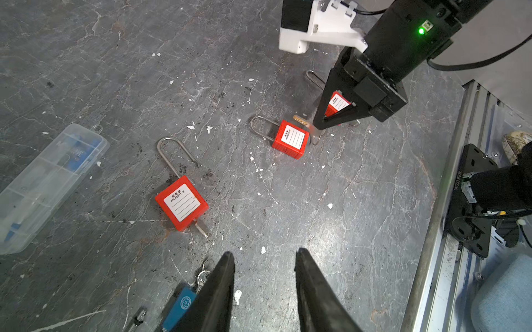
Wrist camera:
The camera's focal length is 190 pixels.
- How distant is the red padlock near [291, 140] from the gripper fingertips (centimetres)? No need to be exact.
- 19 cm.
